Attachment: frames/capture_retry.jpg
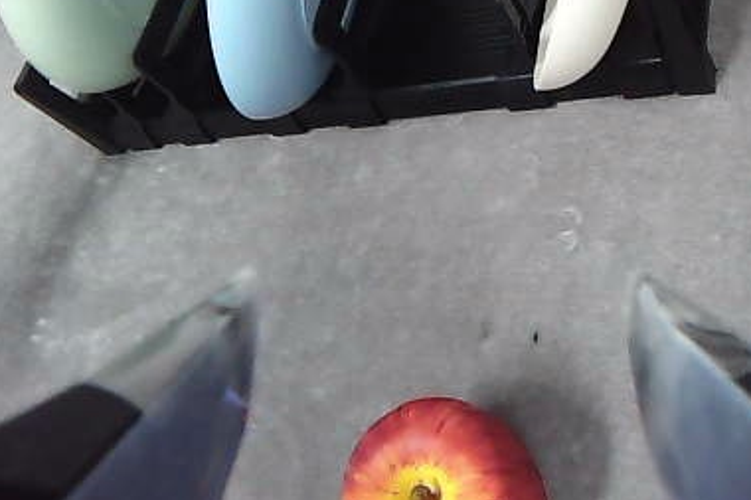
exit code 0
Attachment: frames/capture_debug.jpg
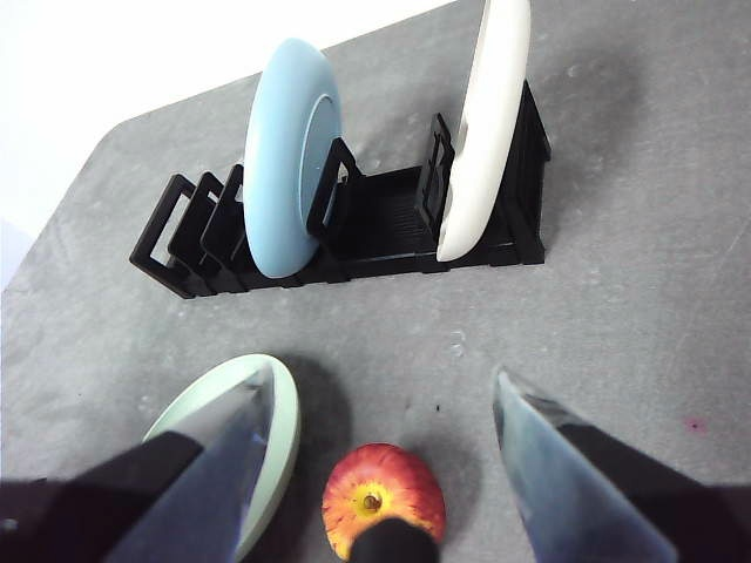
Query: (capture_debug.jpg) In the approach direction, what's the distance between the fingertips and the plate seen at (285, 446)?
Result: 0.217m
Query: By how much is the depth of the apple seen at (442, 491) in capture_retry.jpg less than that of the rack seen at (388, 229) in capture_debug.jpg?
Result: 0.193m
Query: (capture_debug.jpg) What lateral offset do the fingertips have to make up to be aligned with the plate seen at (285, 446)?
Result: 0.075m left
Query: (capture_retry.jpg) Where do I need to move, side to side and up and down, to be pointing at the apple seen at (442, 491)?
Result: 0.001m left, 0.150m down
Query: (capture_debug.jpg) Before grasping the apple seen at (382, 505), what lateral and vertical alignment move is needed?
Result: 0.001m left, 0.160m down
